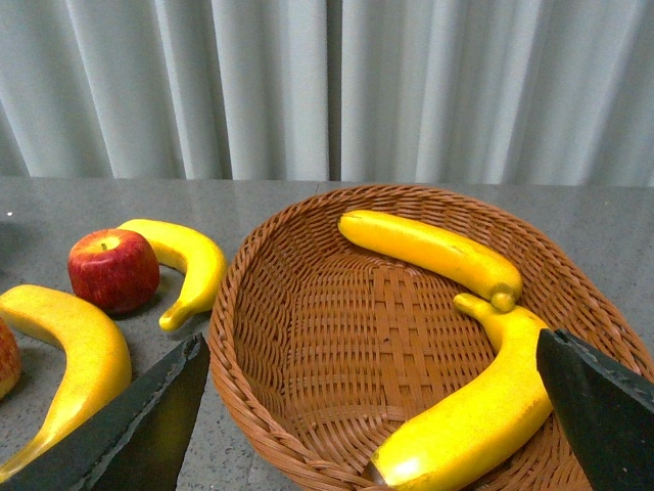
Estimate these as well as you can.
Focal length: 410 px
you're the gripper. is the red apple @ (112, 261) less than 15cm from your fingertips? Write 1 for yes and 0 for no.
0
Sideways adjustment for the long banana @ (185, 250)? (in centimeters) No need to be exact.
Left 14cm
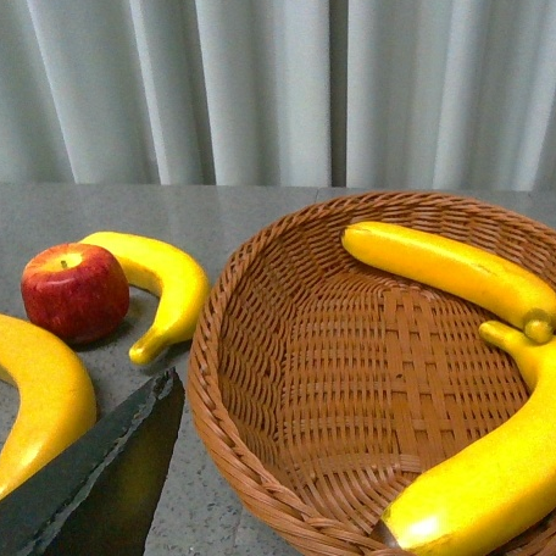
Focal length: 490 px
you're the gripper. is the red apple less than 14cm from your fingertips? Write 1 for yes and 0 for no.
0
Sideways adjustment for the long banana @ (155, 263)? (in centimeters) No need to be exact.
Left 15cm
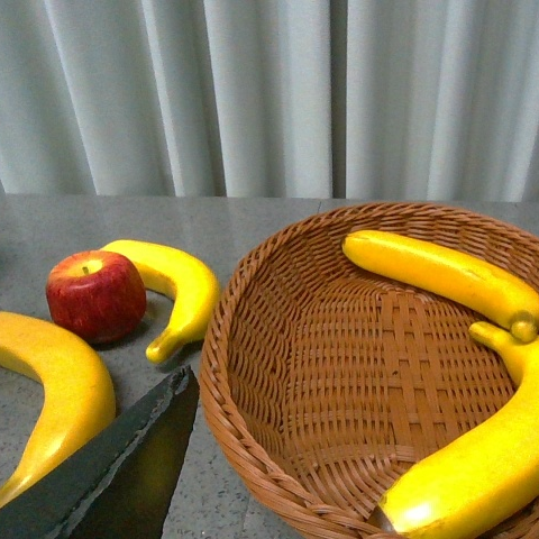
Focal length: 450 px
you're the gripper. is the red apple less than 41cm from your fingertips? Write 1 for yes and 0 for no.
1
Sideways adjustment for the long banana @ (476, 482)? (in centimeters) No need to be exact.
Right 6cm
